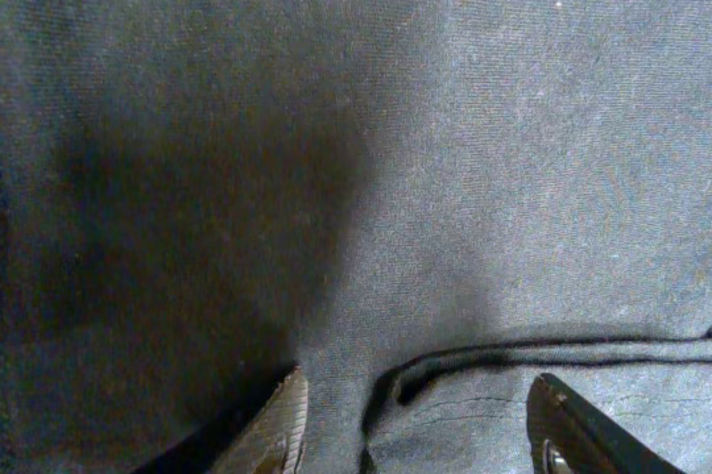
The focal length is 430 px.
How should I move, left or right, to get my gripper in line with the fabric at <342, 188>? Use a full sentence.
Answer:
The lateral correction needed for the fabric at <342, 188> is to the left.
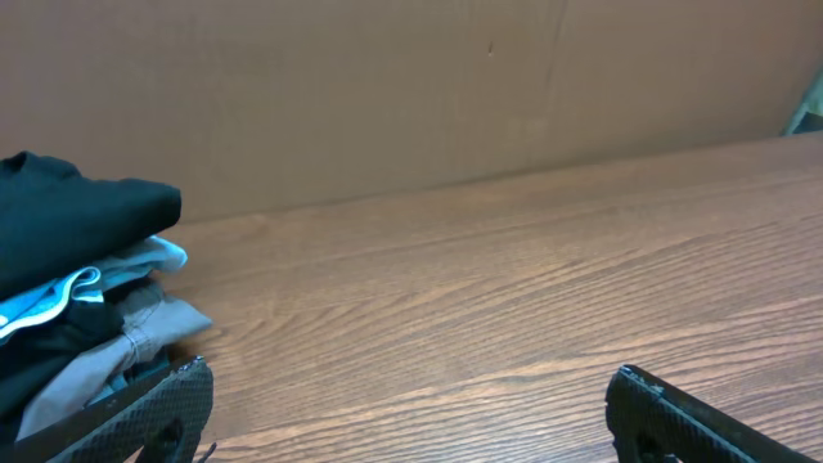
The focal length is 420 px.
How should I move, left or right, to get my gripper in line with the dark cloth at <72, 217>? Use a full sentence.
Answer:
The lateral correction needed for the dark cloth at <72, 217> is to the left.
